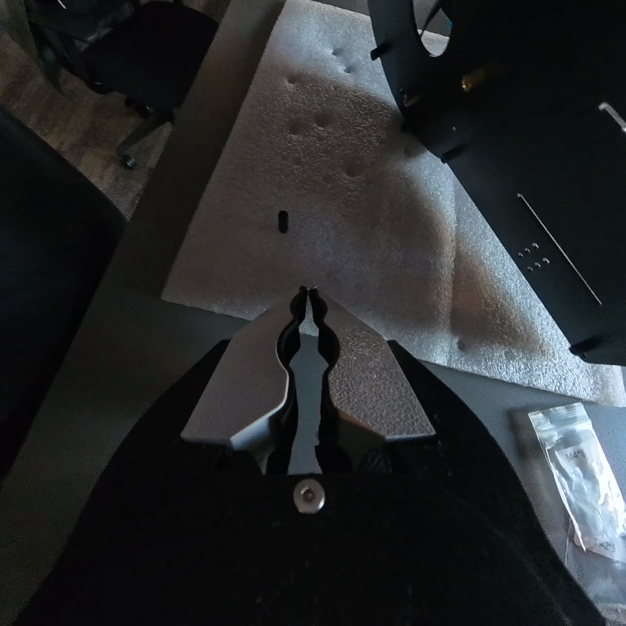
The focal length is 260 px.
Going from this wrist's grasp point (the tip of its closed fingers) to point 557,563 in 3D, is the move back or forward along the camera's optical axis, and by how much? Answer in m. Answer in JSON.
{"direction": "back", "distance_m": 0.108}

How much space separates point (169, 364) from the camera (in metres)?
0.145

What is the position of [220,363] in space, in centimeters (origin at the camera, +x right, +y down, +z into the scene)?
(-3.0, 1.7, 8.6)

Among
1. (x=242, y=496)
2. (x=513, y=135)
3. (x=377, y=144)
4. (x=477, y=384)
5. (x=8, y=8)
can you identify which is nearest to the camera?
(x=242, y=496)

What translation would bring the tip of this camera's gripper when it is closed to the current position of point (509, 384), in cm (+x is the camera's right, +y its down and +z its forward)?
(11.9, 5.6, 0.4)

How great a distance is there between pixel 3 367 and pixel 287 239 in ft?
0.513

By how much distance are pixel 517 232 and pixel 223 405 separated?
7.18 inches

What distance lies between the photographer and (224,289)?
158 millimetres

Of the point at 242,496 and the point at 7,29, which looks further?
the point at 7,29

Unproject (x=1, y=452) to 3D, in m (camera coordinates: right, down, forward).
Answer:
(-0.150, 0.068, 0.127)

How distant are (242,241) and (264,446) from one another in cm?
13.2

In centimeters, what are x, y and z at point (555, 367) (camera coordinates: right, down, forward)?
(14.9, 3.4, 16.1)

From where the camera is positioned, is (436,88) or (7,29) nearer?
(436,88)

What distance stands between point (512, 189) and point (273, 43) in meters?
0.233

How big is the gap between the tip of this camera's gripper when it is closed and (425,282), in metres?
0.077

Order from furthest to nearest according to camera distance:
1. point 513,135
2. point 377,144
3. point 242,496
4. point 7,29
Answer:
point 7,29 → point 377,144 → point 513,135 → point 242,496

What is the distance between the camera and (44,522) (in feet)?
0.391

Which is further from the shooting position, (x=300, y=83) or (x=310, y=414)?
(x=300, y=83)

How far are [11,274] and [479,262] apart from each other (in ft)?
0.865

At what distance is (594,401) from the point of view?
0.158m

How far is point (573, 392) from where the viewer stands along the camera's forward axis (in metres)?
0.157

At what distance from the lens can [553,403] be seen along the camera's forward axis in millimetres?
157

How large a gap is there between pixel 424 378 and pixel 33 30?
1.750 m

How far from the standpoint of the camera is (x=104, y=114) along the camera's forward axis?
1470 millimetres

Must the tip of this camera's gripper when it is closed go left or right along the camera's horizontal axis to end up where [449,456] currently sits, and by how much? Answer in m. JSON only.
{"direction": "right", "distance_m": 0.033}

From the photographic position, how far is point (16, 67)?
1.512m

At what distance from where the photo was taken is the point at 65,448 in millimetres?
129
